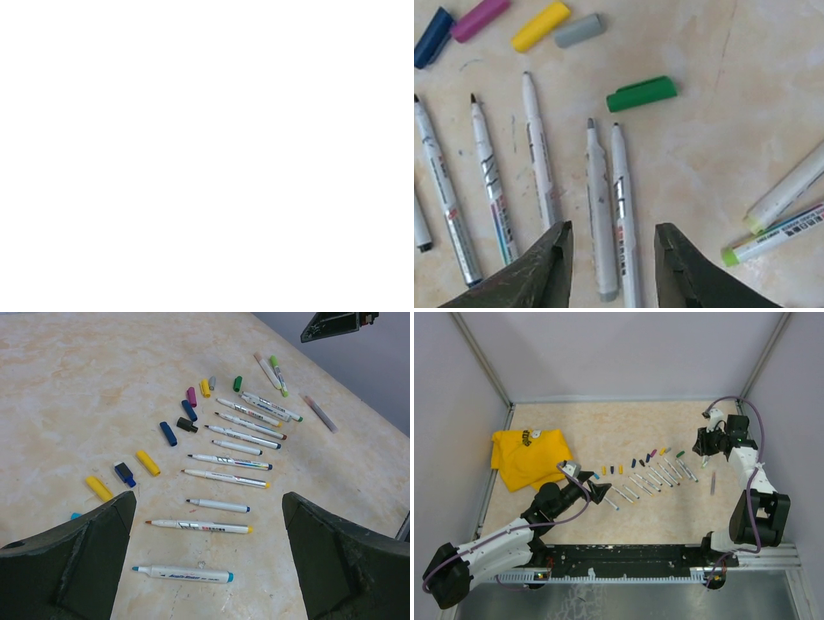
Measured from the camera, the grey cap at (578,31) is 28 cm away.
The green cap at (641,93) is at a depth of 27 cm.
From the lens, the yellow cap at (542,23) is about 28 cm away.
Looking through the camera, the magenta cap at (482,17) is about 29 cm away.
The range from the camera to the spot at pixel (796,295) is 26 cm.
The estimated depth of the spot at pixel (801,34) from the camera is 27 cm.
